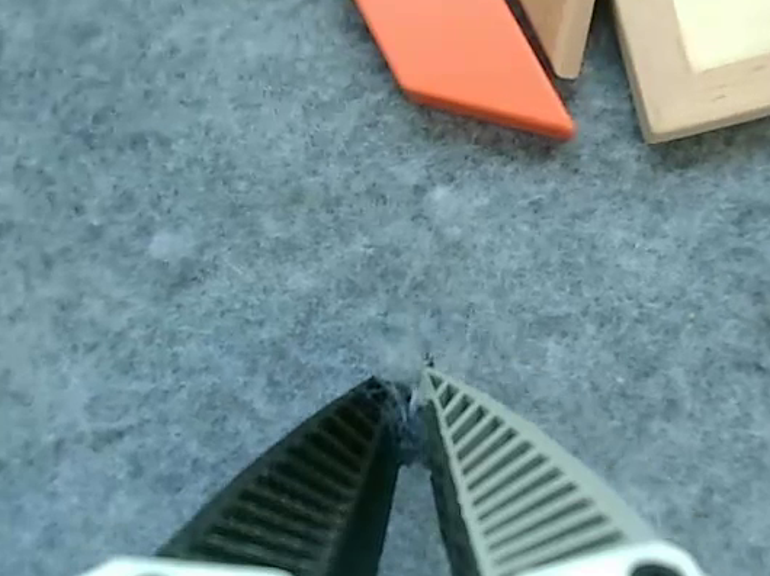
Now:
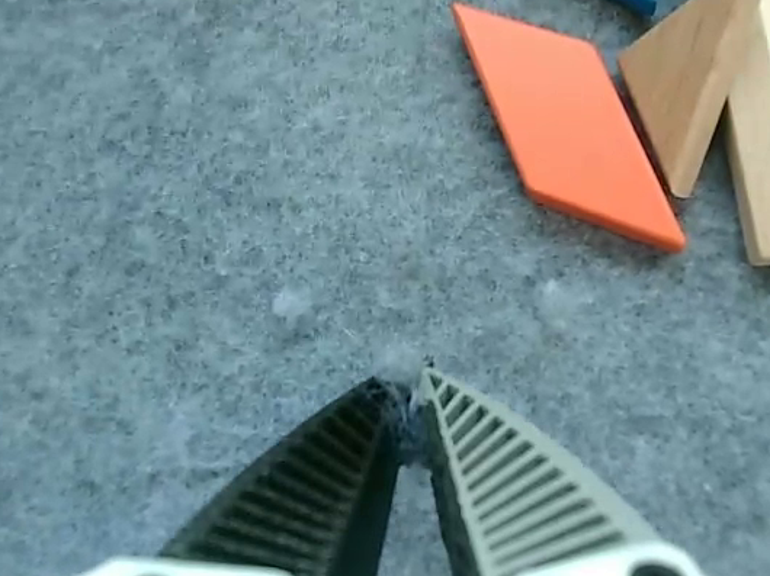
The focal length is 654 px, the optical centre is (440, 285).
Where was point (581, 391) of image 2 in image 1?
[485, 298]
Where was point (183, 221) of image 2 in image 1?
[46, 171]
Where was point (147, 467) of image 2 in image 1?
[50, 436]
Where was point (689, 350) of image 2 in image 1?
[591, 242]
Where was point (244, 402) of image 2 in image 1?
[140, 356]
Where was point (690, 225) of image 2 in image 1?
[582, 109]
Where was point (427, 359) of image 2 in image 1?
[324, 286]
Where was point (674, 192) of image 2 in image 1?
[559, 74]
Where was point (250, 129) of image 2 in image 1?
[101, 61]
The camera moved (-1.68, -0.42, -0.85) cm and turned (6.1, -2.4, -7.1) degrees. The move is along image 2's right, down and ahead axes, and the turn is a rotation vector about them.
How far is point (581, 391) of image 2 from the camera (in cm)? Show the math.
Match in image 1: (485, 298)
Lens distortion: small
Without the rotation = (485, 298) rotated by (-6.1, 2.4, 7.1) degrees = (507, 375)
Shift in x = 507 - 581 = -74 px
Pixels from centre = 507 - 440 = 67 px
Depth = (focal length * move right - pixels from centre * move ahead) / shift = (654 * (-1.68) - 67 * (-0.85)) / (-74) = (-1098.72 - (-56.95)) / (-74) = -1041.77 / (-74) = 14.1 cm
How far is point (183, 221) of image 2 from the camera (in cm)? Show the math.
Match in image 1: (46, 171)
Lens distortion: small
Without the rotation = (46, 171) rotated by (-6.1, 2.4, 7.1) degrees = (100, 199)
Shift in x = 100 - 183 = -83 px
Pixels from centre = 100 - 440 = -340 px
Depth = (focal length * move right - pixels from centre * move ahead) / shift = (654 * (-1.68) - (-340) * (-0.85)) / (-83) = (-1098.72 - 289) / (-83) = -1387.72 / (-83) = 16.7 cm
